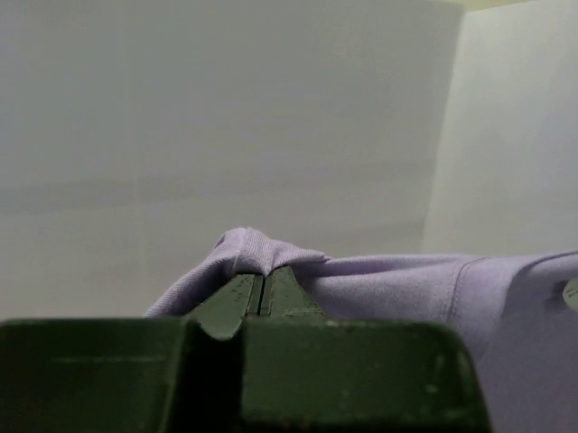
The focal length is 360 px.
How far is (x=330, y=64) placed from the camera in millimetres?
788

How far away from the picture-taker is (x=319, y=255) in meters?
0.140

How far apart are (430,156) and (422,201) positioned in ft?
0.439

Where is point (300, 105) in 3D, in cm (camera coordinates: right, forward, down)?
(4.0, 78.7, -25.5)

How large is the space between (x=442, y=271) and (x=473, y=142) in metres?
0.936

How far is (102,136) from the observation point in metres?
0.635

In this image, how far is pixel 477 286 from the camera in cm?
13.5

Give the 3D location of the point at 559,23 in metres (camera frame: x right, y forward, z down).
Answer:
(0.581, 0.737, -0.413)

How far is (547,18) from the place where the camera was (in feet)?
2.478

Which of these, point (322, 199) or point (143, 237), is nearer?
point (143, 237)

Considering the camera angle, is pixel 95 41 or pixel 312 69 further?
pixel 312 69

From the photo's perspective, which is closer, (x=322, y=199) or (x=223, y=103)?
(x=223, y=103)

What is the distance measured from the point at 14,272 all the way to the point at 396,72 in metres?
0.930

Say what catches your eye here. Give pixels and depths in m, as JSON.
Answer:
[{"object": "pale back wall", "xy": [227, 135], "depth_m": 0.735}]

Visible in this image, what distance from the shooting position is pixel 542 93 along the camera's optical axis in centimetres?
77.5

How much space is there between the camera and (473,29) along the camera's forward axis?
90.2 centimetres

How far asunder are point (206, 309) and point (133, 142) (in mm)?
652

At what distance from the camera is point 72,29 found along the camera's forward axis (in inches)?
22.47
